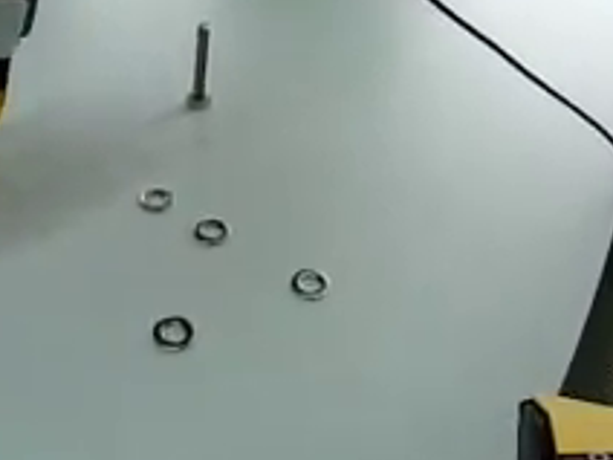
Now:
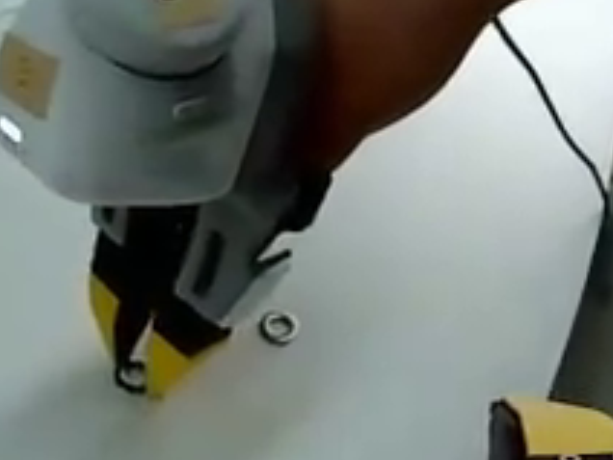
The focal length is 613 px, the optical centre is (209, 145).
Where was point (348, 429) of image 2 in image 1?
[371, 394]
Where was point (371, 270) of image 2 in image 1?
[395, 241]
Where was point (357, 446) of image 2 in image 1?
[379, 411]
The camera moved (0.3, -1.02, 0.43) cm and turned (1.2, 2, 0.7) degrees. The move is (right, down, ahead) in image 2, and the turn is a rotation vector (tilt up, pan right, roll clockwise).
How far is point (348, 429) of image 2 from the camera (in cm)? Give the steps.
In image 1: (371, 394)
Lens distortion: too large to triangulate
Depth ≈ 24.1 cm
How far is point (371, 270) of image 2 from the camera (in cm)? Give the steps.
In image 1: (395, 241)
Lens distortion: too large to triangulate
Depth ≈ 33.1 cm
